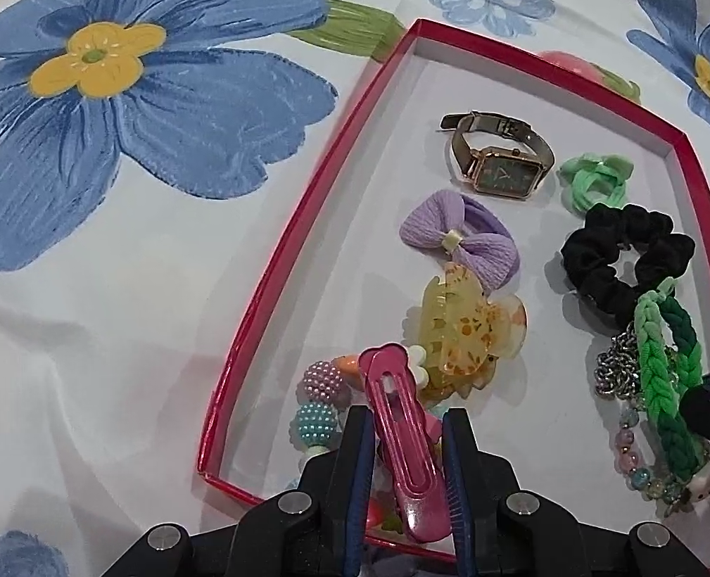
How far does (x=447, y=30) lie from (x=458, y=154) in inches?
4.57

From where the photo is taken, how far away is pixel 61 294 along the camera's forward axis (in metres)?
0.128

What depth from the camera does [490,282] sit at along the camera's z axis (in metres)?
0.166

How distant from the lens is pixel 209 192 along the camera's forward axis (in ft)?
0.543

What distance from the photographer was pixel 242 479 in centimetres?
11.9

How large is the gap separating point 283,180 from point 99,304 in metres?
0.090

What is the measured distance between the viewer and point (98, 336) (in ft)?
0.412

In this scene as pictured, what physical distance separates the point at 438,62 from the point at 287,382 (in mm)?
228

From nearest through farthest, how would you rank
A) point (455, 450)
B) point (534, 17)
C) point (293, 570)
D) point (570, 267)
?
point (293, 570) → point (455, 450) → point (570, 267) → point (534, 17)

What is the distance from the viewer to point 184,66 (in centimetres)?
19.8

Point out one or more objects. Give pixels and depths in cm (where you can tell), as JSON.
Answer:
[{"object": "lilac bow", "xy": [462, 243], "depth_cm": 16.9}, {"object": "mint-green hair tie", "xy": [596, 179]}, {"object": "white bedsheet", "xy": [75, 341], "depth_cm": 12.2}, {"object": "watch", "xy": [497, 158], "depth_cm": 19.0}, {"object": "tray", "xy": [300, 243], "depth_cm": 15.5}, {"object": "hair clip", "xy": [406, 447], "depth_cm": 11.6}]

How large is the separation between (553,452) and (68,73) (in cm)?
30.3

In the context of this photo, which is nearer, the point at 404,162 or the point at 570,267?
the point at 570,267

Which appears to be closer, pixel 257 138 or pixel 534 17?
pixel 257 138

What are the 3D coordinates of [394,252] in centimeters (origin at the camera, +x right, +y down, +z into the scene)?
(1.6, -1.4, 17.5)

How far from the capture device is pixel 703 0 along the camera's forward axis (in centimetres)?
31.1

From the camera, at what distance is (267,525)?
0.236 feet

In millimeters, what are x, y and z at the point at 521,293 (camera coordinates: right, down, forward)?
(70, 2, 174)
